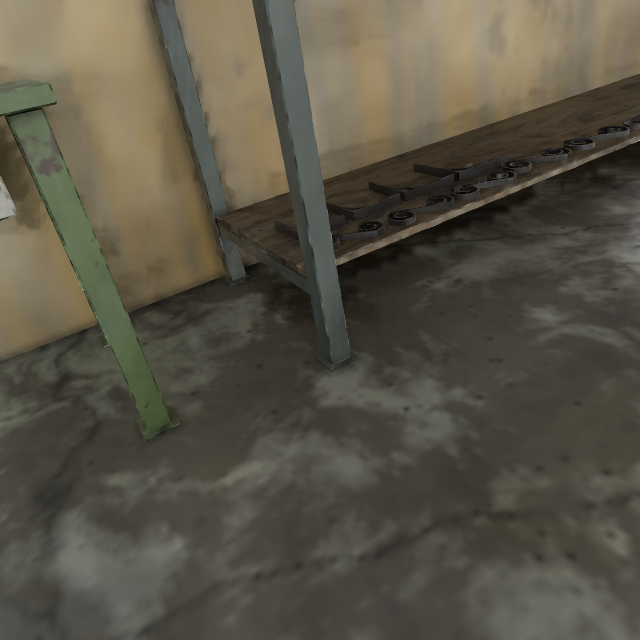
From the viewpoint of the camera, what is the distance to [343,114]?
5.466 ft

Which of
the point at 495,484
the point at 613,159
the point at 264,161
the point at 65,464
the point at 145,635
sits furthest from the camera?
the point at 613,159

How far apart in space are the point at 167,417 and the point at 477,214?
1.229 m

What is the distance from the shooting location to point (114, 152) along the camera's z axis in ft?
4.479

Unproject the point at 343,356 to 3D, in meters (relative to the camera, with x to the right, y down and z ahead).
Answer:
(0.052, 0.081, 1.142)

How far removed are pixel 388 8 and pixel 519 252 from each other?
867 millimetres

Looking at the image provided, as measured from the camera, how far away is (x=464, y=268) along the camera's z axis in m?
1.436

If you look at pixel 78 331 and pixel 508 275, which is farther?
pixel 78 331

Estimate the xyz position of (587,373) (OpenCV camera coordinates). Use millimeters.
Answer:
(513, 103, 992)

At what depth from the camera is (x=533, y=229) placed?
1578mm

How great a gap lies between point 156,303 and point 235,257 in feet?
0.908

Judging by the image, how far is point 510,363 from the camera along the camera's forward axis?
105.5 centimetres

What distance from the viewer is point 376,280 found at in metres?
1.461

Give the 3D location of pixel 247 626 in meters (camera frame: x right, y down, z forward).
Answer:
(-0.096, 0.405, 0.683)

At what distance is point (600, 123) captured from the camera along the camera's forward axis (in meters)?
1.654

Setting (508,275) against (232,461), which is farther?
(508,275)

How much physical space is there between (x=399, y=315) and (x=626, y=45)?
1.889 metres

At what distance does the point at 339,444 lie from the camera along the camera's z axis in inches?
36.95

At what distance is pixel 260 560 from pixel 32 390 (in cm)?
81.3

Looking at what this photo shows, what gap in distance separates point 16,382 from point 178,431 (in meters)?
0.554

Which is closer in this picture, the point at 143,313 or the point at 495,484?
the point at 495,484

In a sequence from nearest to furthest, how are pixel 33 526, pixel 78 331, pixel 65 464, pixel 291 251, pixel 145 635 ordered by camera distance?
pixel 145 635 → pixel 33 526 → pixel 65 464 → pixel 291 251 → pixel 78 331

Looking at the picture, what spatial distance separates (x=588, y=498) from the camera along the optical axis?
76.2 cm
